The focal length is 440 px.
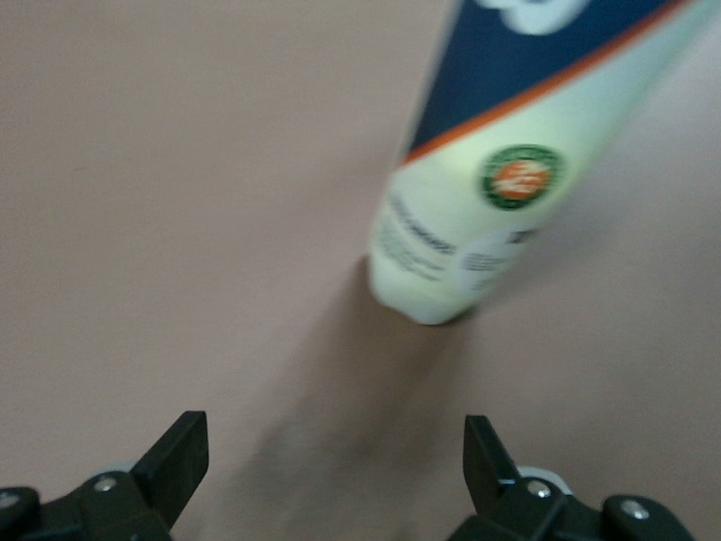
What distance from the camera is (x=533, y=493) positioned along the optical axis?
103 millimetres

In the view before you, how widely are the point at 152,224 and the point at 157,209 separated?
0.040 ft

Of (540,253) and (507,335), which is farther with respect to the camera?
(540,253)

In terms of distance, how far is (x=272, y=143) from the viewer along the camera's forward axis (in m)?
0.310

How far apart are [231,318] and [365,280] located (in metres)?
0.080

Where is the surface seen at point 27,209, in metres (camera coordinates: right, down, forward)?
(-0.187, -0.037, 0.241)

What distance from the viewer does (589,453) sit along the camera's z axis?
0.751 ft

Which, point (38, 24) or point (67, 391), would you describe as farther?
point (38, 24)

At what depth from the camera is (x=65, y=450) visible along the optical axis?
0.181 metres

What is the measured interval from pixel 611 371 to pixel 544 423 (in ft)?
0.206

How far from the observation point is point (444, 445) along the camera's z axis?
21.6 cm

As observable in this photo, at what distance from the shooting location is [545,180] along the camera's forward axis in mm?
152

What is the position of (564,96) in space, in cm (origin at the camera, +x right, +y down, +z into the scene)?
(5.9, -5.2, 12.7)

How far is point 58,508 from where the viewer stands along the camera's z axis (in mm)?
103

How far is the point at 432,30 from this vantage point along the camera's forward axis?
1.490 feet

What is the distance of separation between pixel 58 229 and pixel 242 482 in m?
0.171

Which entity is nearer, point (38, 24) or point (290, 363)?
point (290, 363)
